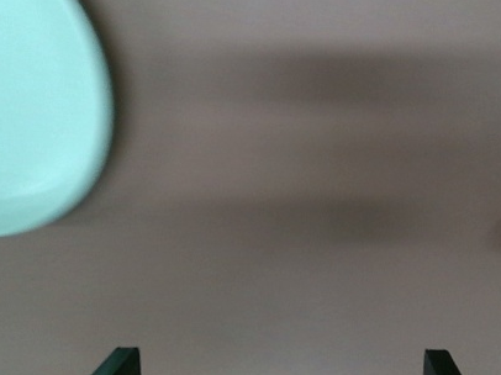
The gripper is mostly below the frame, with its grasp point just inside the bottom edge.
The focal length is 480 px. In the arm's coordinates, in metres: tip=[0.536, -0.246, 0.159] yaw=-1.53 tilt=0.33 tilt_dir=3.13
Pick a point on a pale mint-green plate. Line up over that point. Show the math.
Pale mint-green plate: pixel (15, 98)
Where the gripper would land: (301, 173)
Error right in the image: about -0.172 m
Error up in the image: about 0.054 m
Image right, in the arm's axes = (cos(yaw), sin(yaw)) = (cos(-1.53), sin(-1.53)) = (0.041, -0.999)
Image up, in the arm's axes = (-sin(yaw), cos(yaw)) = (0.999, 0.041)
Move = error right * image right + error up * image up = -0.172 * (0.041, -0.999) + 0.054 * (0.999, 0.041) = (0.047, 0.174) m
Target = tip + move = (0.536, -0.246) + (0.047, 0.174) = (0.583, -0.072) m
Distance to move = sqrt(0.047^2 + 0.174^2) = 0.180 m
Lined up already (within 0.02 m)? 0.180 >= 0.02, so no
